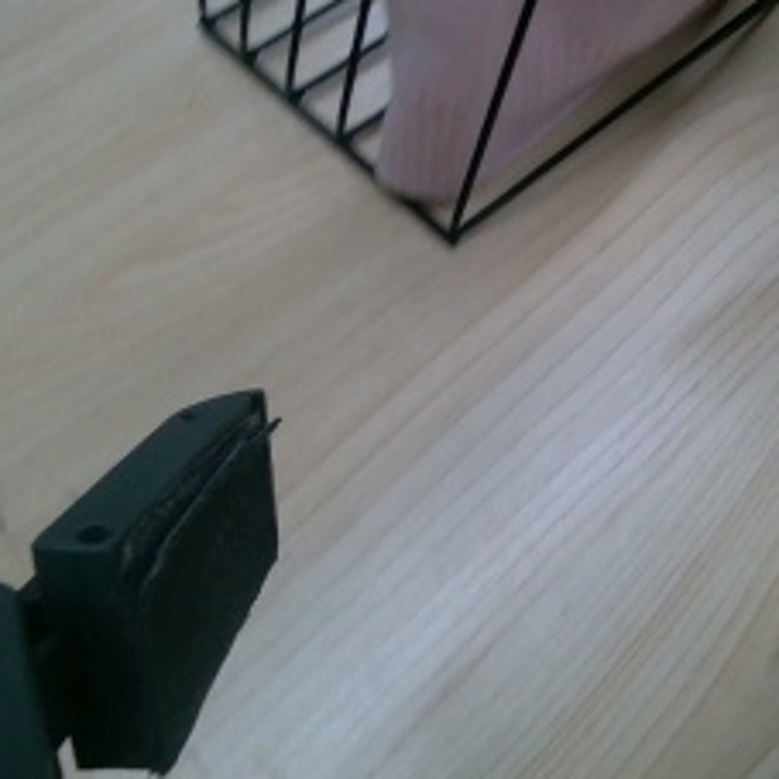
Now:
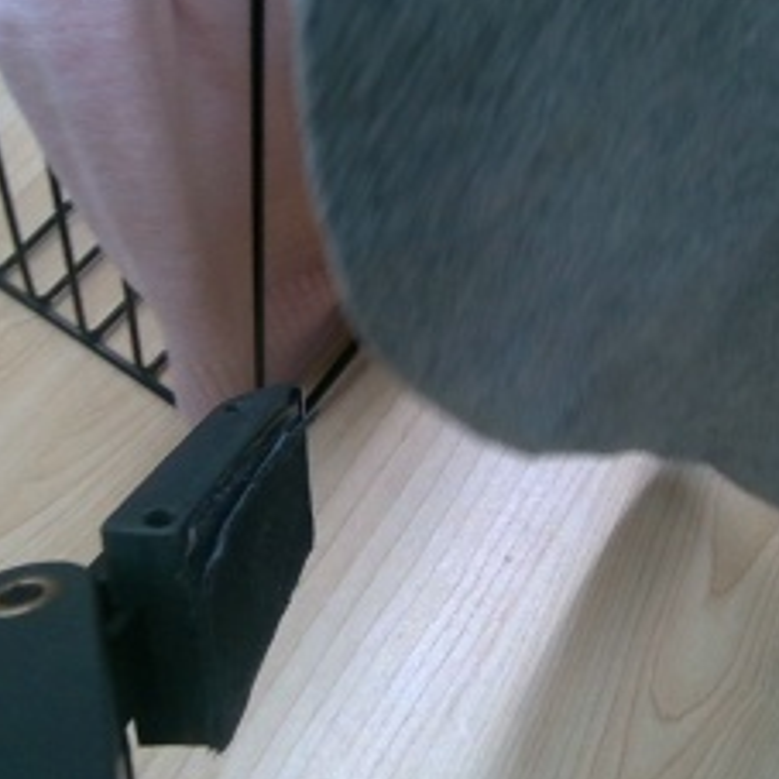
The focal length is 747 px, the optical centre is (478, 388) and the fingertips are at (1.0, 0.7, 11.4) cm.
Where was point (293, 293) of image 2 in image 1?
[551, 50]
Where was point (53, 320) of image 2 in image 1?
[257, 73]
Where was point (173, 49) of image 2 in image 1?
out of view
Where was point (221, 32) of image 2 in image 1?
out of view
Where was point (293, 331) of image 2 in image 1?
[541, 92]
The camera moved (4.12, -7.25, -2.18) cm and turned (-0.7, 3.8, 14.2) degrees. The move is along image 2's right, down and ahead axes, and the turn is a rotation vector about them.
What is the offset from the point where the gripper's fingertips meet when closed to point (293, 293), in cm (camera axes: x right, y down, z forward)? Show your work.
In image 1: (551, 50)
Lens distortion: small
Without the rotation = (551, 50) rotated by (0.7, -3.8, -14.2) degrees = (415, 38)
Disparity in y = 38 − 293 = -255 px
Pixels from centre = 38 − 388 = -350 px
Depth = (focal length × move down − pixels from centre × move ahead) / disparity = (747 × (-7.25) − (-350) × (-2.18)) / (-255) = (-5415.75 − 763) / (-255) = -6178.75 / (-255) = 24.2 cm
Right of the camera = (x − centre x) × depth / focal length = (293 − 478) × 24.2 / 747 = -6.0 cm
Down from the camera = (y − centre y) × depth / focal length = (293 − 388) × 24.2 / 747 = -3.1 cm
Offset = (right, down, depth) − fingertips = (-6.0, -3.1, 24.2) − (1.0, 0.7, 11.4) = (-7.0, -3.8, 12.8) cm
Between the fingers? no
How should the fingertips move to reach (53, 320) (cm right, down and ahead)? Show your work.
In image 1: (257, 73)
Lens distortion: small
Without the rotation = (257, 73) rotated by (0.7, -3.8, -14.2) degrees = (127, 126)
Disparity in y = 126 − 320 = -194 px
Pixels from centre = 126 − 388 = -262 px
Depth = (focal length × move down − pixels from centre × move ahead) / disparity = (747 × (-7.25) − (-262) × (-2.18)) / (-194) = (-5415.75 − 571.16) / (-194) = -5986.91 / (-194) = 30.9 cm
Right of the camera ≈ -17.8 cm
Down from the camera ≈ -2.8 cm
Offset = (right, down, depth) − fingertips = (-17.8, -2.8, 30.9) − (1.0, 0.7, 11.4) = (-18.8, -3.5, 19.5) cm
Between the fingers? no
